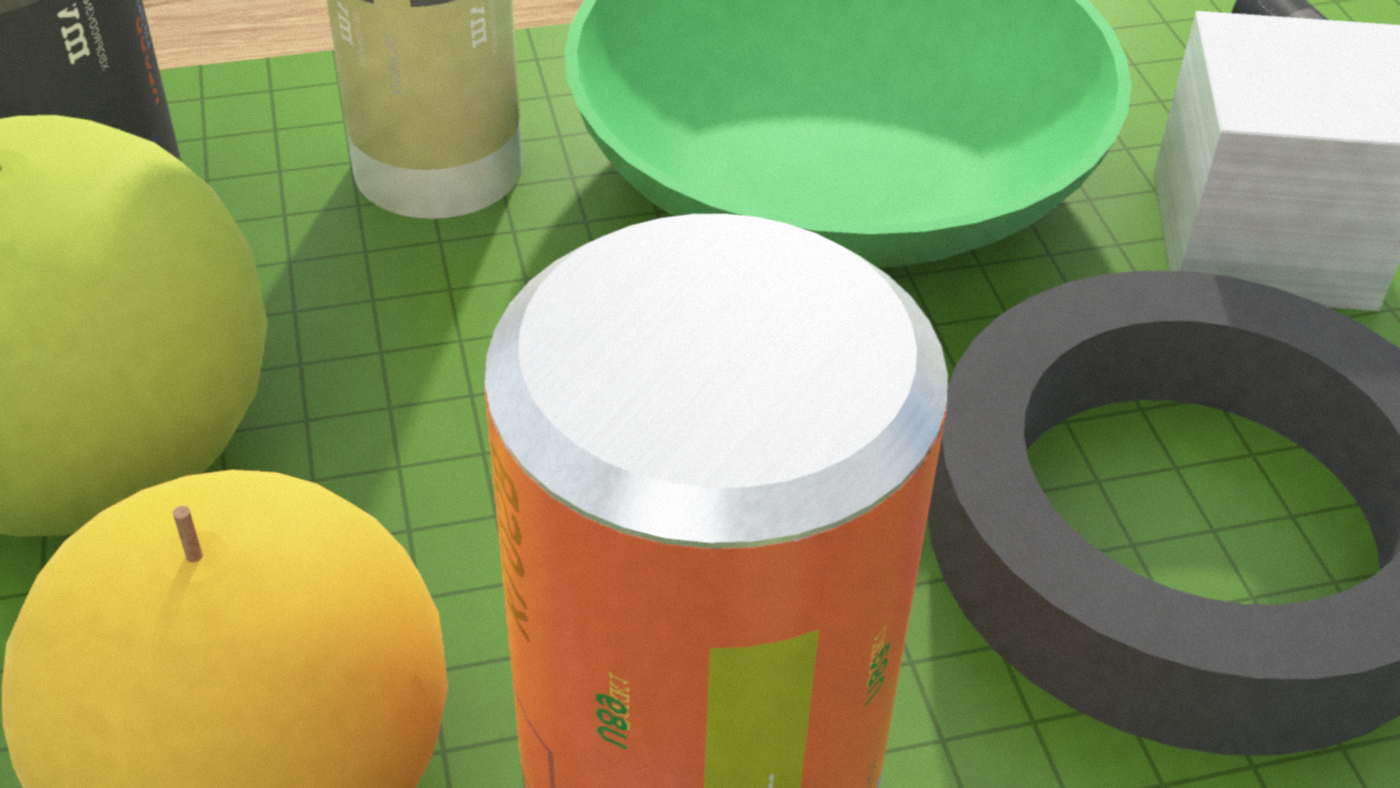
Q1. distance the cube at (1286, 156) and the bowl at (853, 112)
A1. 12 centimetres

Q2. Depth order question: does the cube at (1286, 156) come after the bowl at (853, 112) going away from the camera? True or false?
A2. false

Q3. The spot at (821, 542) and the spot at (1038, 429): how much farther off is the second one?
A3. 19 centimetres

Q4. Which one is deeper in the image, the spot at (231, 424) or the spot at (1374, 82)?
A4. the spot at (1374, 82)

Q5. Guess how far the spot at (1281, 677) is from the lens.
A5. 29 centimetres

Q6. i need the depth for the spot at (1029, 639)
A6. 32 centimetres

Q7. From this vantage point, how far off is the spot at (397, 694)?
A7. 26 centimetres

